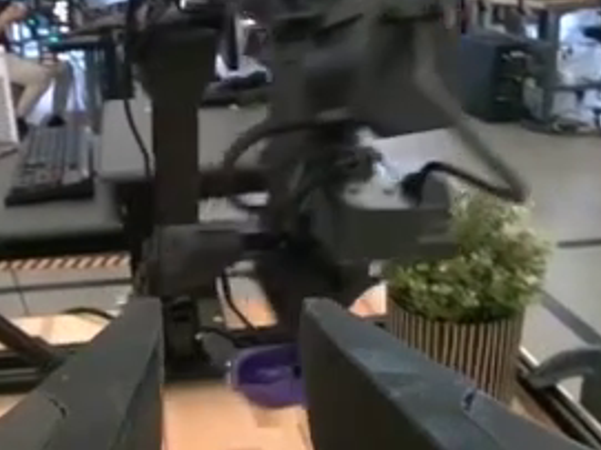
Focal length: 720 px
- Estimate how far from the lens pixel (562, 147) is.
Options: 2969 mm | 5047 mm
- 5047 mm
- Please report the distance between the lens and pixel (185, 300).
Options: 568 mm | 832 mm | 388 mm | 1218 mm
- 832 mm
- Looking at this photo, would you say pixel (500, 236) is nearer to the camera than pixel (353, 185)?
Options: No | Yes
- No
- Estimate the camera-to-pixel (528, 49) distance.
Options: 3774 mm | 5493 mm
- 5493 mm
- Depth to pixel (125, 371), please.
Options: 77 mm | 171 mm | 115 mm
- 77 mm
